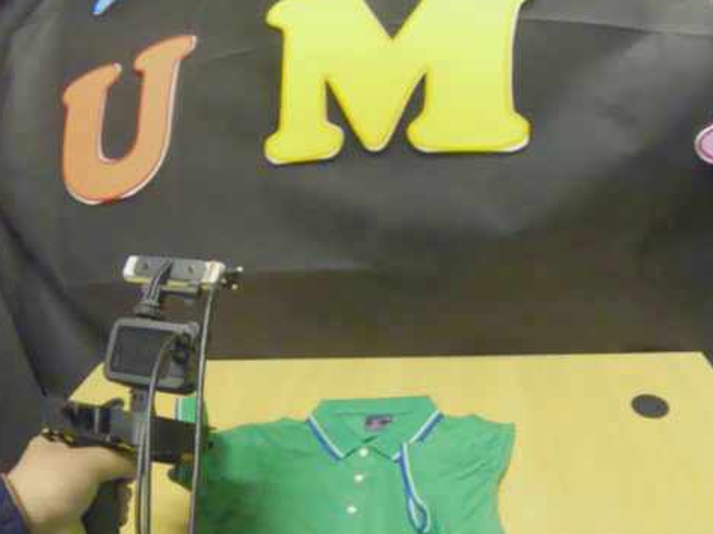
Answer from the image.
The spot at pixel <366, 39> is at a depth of 575 mm.
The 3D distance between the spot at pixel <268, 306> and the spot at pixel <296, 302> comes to 52 mm.
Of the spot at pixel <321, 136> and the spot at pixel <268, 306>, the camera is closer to the spot at pixel <321, 136>.
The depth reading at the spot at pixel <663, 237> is 544 mm.
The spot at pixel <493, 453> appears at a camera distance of 501 mm.
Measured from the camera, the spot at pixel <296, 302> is 738 mm away.
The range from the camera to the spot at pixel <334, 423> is 605 mm.
